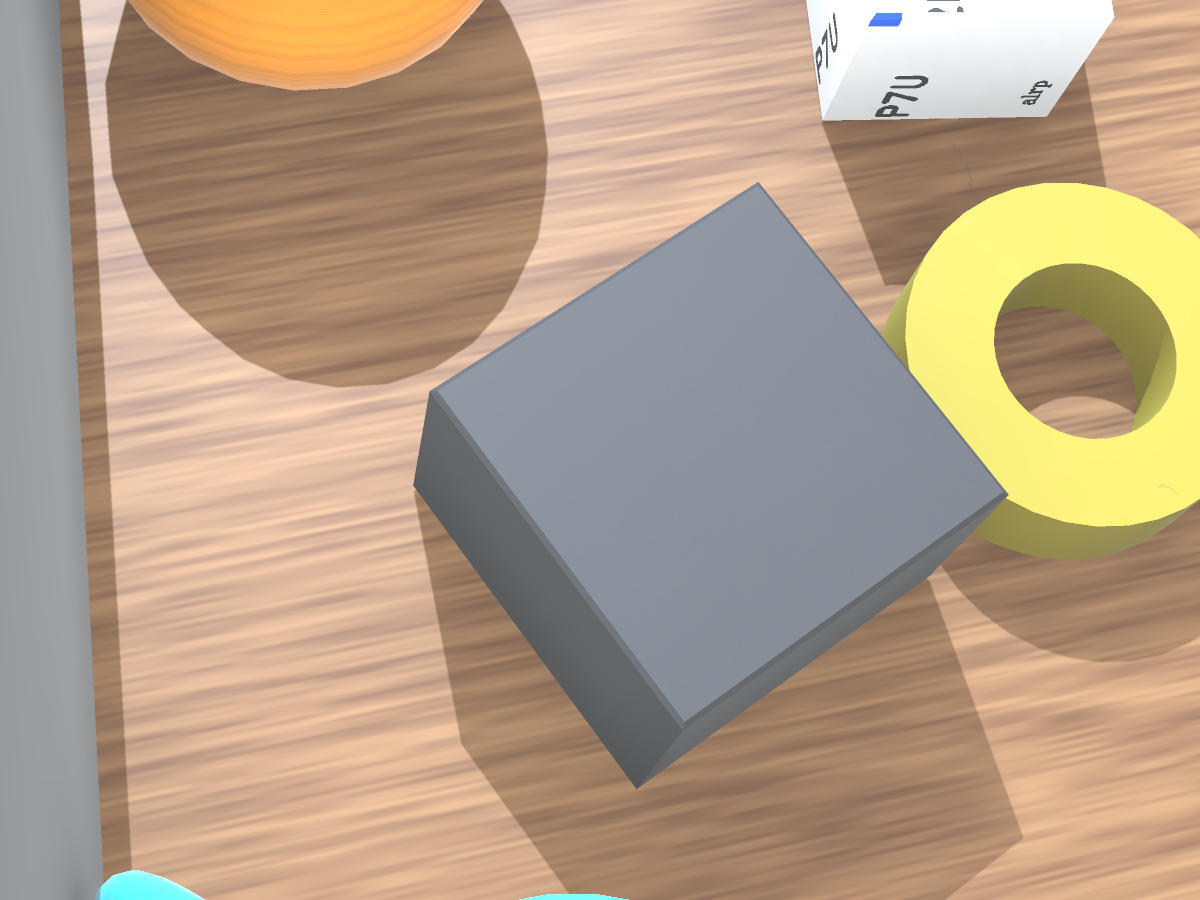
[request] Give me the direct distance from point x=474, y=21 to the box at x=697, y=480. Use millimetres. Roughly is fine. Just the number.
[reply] 116
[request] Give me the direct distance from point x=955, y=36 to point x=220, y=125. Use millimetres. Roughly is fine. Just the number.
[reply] 128
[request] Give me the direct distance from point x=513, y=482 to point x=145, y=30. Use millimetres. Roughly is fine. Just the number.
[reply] 124
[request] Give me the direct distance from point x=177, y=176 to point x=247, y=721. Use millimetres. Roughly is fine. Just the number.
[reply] 97
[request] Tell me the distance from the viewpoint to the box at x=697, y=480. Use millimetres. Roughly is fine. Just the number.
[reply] 330
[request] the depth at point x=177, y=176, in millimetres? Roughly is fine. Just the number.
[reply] 385
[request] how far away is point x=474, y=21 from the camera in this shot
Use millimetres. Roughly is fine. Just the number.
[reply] 403
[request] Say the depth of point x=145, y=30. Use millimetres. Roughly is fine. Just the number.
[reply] 394
